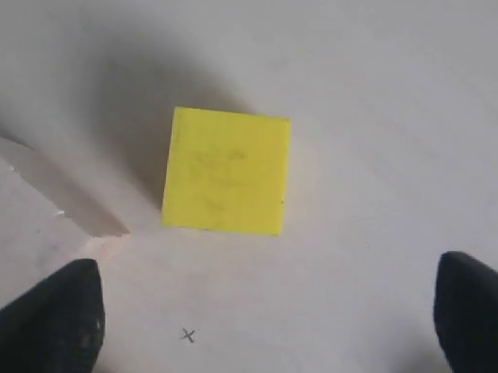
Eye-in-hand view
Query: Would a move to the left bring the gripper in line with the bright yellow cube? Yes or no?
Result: Yes
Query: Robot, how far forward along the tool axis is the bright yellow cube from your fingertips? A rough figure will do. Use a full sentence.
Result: Depth-wise, along the approach, the bright yellow cube lies in front of the fingers by 12 cm.
